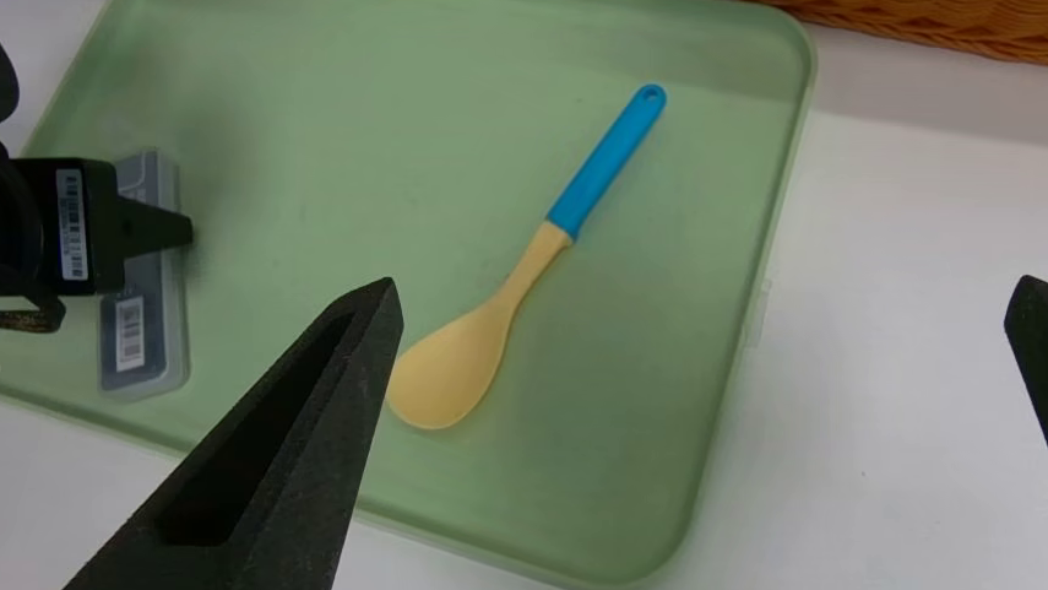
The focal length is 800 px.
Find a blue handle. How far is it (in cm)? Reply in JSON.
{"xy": [640, 113], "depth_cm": 34.6}
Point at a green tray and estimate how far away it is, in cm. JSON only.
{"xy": [378, 97], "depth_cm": 39.6}
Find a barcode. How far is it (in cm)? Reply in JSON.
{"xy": [139, 336], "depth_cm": 35.4}
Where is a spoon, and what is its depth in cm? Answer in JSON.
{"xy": [444, 373], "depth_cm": 33.4}
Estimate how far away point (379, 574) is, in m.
0.320
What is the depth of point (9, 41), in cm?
45.4
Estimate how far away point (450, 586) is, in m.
0.314
